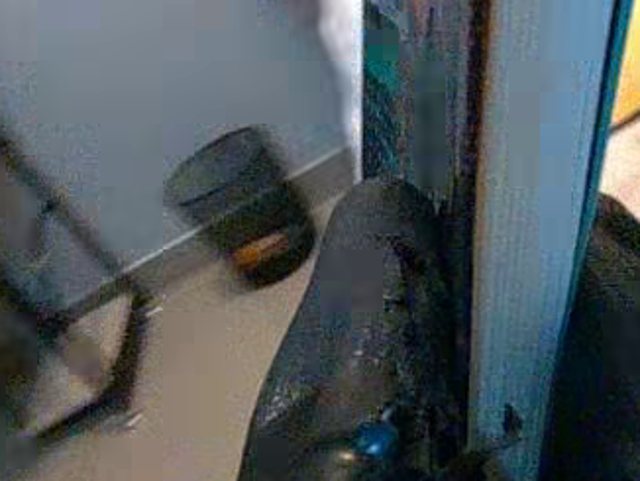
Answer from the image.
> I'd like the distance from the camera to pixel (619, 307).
The depth is 64 mm.
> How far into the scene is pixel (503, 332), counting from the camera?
It's roughly 63 mm from the lens.
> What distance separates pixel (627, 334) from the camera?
62 mm, roughly.
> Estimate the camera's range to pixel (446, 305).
Roughly 68 mm from the viewpoint.
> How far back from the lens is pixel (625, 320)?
Somewhere near 63 mm.
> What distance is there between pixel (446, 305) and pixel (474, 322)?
Approximately 6 mm.
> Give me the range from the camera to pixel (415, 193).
The camera is 82 mm from pixel (415, 193).
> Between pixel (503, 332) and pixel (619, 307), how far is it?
roughly 10 mm
